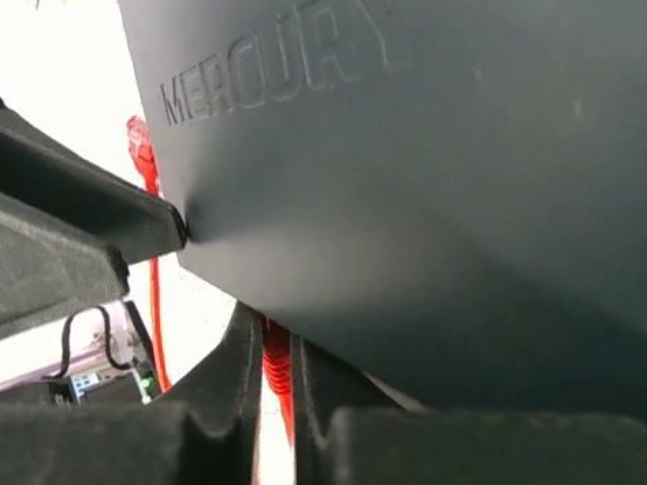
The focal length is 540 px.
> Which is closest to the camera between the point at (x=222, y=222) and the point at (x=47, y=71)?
the point at (x=222, y=222)
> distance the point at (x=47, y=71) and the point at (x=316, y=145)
About 21.6 inches, straight-line.
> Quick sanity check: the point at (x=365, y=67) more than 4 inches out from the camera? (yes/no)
no
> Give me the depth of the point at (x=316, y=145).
Roughly 3.3 inches.
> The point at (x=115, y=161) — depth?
14.8 inches from the camera.
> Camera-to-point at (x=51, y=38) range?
Close to 19.4 inches.
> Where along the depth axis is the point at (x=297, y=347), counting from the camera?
Looks like 4.1 inches.
